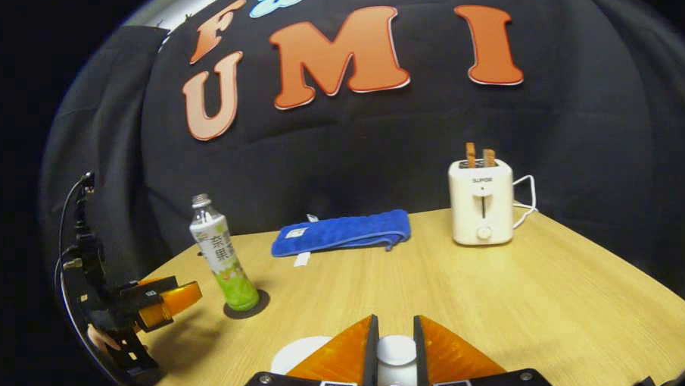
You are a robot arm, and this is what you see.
**Which one is closer up, the bottle located at (222, 258) or the white teacup lid located at (396, 351)? Return JSON.**
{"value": "white teacup lid"}

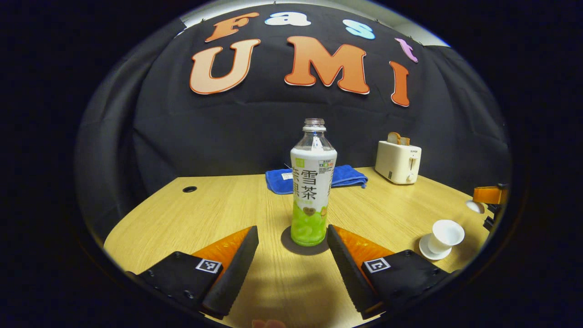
**Which one is closer up, the spot at (361, 247) or the spot at (202, 262)? Return JSON.**
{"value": "spot at (202, 262)"}

